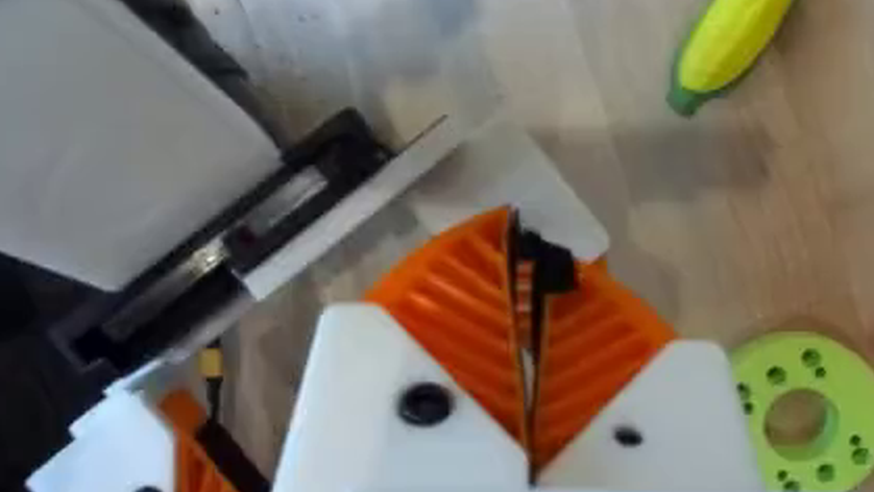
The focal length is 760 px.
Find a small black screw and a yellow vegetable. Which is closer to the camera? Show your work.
Small black screw: pixel (541, 272), depth ≈ 18.1 cm
Yellow vegetable: pixel (739, 23), depth ≈ 35.1 cm
Depths: 18.1 < 35.1
Answer: small black screw
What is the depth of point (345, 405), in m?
0.14
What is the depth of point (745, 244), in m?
0.39
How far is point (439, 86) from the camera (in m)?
0.39
